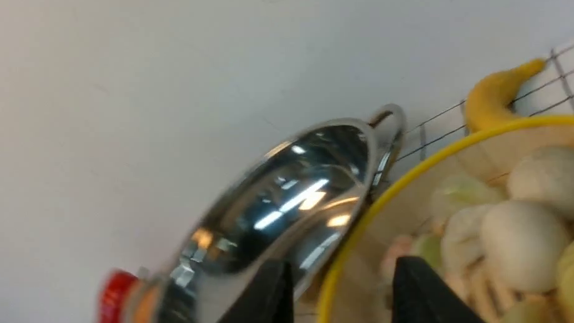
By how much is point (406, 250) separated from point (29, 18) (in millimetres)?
492

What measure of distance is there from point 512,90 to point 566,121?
0.184 meters

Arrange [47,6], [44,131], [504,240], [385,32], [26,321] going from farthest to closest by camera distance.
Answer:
[26,321] > [44,131] > [47,6] > [385,32] > [504,240]

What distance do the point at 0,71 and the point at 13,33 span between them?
0.057 meters

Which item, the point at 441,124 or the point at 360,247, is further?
the point at 441,124

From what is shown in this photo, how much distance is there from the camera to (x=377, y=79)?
589 millimetres

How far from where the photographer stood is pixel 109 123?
69.4 cm

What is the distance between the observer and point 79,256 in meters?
0.836

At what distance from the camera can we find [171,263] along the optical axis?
1.942 feet

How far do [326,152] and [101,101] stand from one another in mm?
288

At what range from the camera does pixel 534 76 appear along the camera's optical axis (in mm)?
515

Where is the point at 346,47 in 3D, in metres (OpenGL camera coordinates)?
(0.061, 0.117, -0.577)

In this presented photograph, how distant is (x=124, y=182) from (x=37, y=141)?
0.116m

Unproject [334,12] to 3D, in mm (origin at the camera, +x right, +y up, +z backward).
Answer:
(48, 148, -560)

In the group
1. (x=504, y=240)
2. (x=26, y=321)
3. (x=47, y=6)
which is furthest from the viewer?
(x=26, y=321)

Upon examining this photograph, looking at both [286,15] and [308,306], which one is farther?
[286,15]

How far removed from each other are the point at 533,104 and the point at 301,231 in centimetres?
25.7

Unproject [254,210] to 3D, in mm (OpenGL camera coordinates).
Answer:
(-35, -53, -611)

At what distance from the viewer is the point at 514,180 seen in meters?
0.323

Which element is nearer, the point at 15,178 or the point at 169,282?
the point at 169,282

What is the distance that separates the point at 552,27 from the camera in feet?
1.710

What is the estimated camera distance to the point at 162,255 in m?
0.801

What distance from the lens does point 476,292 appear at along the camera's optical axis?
13.22 inches
